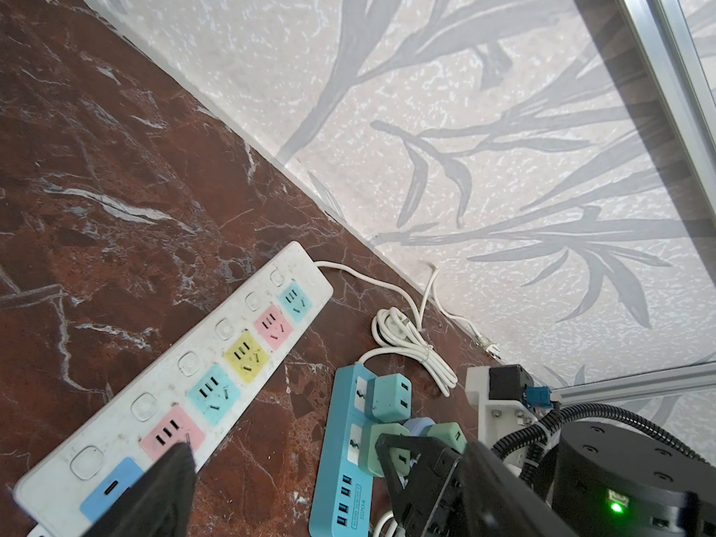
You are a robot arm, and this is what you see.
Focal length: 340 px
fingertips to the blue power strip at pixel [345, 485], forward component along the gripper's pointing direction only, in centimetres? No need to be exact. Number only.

14

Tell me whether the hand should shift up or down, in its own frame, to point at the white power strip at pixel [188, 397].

down

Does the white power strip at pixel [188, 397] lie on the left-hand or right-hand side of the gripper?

left

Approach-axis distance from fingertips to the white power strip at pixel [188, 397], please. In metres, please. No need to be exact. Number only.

0.13

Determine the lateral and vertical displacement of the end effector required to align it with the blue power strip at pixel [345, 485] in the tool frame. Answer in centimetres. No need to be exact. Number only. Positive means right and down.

(+2, +23)

